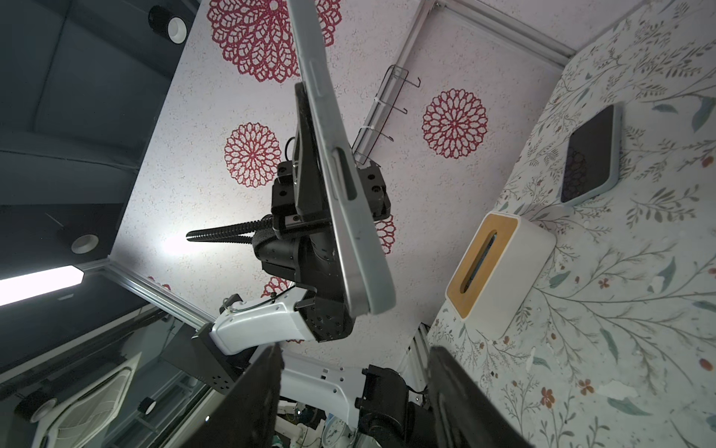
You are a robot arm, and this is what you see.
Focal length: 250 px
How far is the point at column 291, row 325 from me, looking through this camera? 32.4 cm.
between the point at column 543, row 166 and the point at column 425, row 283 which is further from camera The point at column 425, row 283.
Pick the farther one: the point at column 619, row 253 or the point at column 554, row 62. The point at column 554, row 62.
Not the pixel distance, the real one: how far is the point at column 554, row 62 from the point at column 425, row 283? 63.0 cm.
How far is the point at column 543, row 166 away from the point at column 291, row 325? 53.5 cm.
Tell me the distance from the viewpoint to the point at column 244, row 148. 71.7 cm.
